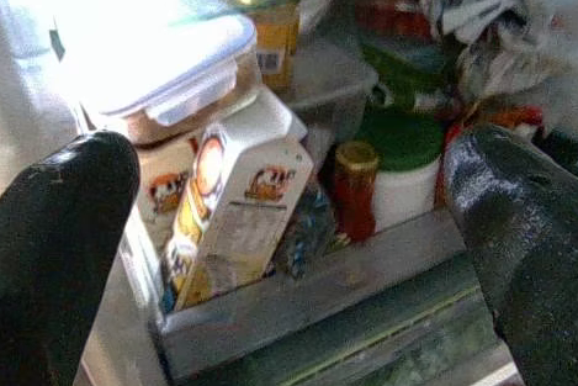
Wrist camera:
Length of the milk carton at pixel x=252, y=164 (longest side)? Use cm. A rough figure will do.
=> 19
